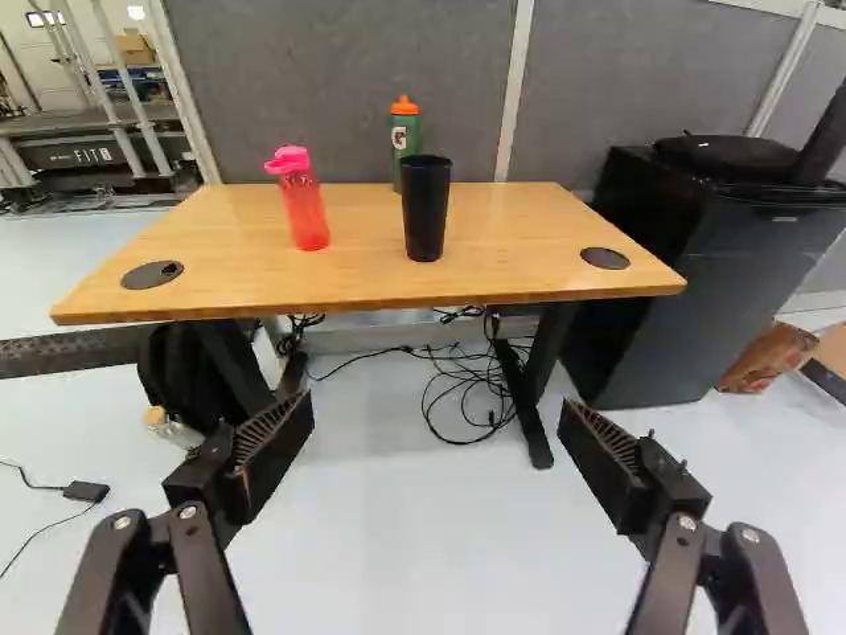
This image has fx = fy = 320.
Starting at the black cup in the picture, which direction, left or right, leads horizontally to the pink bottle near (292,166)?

Left.

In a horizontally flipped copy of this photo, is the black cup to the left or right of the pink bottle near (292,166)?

Left.

